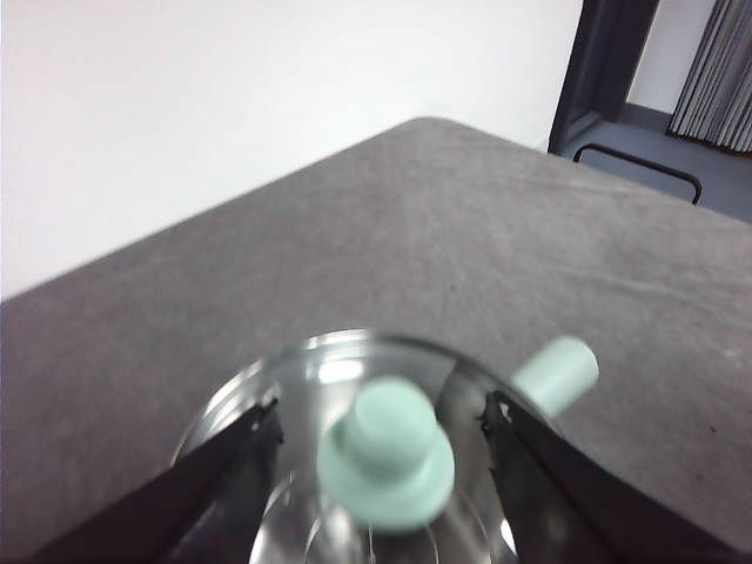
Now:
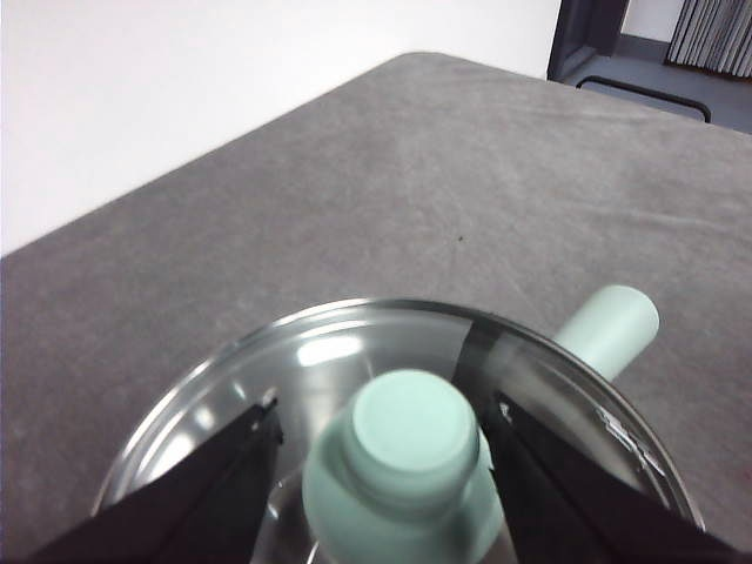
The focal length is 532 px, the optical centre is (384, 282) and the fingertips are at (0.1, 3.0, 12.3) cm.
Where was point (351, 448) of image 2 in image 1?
[353, 432]
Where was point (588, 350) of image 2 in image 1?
[537, 389]
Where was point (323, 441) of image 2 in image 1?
[332, 430]
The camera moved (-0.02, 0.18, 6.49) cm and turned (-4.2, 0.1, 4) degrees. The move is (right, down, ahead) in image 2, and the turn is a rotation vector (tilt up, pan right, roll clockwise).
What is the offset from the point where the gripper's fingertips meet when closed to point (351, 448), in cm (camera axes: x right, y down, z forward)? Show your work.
Match in image 1: (353, 432)
Lens distortion: small
Without the rotation = (353, 432) rotated by (4.2, -0.1, -4) degrees = (362, 393)
Parallax in y = 393 - 448 = -55 px
Pixels from centre = 393 - 282 = 111 px
Depth = (focal length · move down - pixels from centre · move ahead) / parallax = (532 · 0.18 - 111 · 6.49) / (-55) = (95.76 - 720.39) / (-55) = -624.63 / (-55) = 11.4 cm
Right of the camera = (x - centre x) · depth / focal length = (351 - 384) · 11.4 / 532 = -0.7 cm
Down from the camera = (y - centre y) · depth / focal length = (448 - 282) · 11.4 / 532 = 3.6 cm
Offset = (right, down, depth) - fingertips = (-0.7, 3.6, 11.4) - (0.1, 3.0, 12.3) = (-0.8, 0.6, -0.9) cm
Between the fingers? yes
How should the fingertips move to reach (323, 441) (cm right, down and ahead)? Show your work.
Match in image 1: (332, 430)
Lens distortion: small
Without the rotation = (332, 430) rotated by (4.2, -0.1, -4) degrees = (341, 392)
Parallax in y = 392 - 441 = -49 px
Pixels from centre = 392 - 282 = 110 px
Depth = (focal length · move down - pixels from centre · move ahead) / parallax = (532 · 0.18 - 110 · 6.49) / (-49) = (95.76 - 713.9) / (-49) = -618.14 / (-49) = 12.6 cm
Right of the camera = (x - centre x) · depth / focal length = (323 - 384) · 12.6 / 532 = -1.4 cm
Down from the camera = (y - centre y) · depth / focal length = (441 - 282) · 12.6 / 532 = 3.8 cm
Offset = (right, down, depth) - fingertips = (-1.4, 3.8, 12.6) - (0.1, 3.0, 12.3) = (-1.5, 0.8, 0.3) cm
Between the fingers? yes
